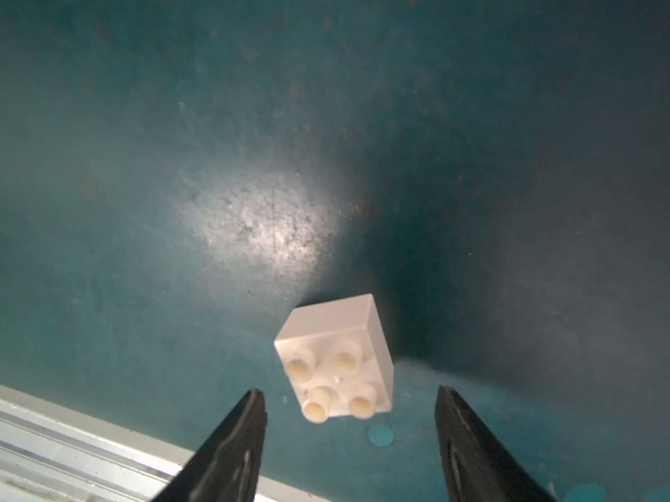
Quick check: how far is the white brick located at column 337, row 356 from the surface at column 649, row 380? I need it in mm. 106 mm
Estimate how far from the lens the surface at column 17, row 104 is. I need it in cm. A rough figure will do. 10 cm
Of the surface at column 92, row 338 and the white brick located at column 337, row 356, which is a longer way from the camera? the surface at column 92, row 338
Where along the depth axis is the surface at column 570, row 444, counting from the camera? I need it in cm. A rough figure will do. 11 cm
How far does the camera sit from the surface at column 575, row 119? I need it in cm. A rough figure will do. 7 cm
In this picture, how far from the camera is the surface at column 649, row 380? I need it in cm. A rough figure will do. 9 cm
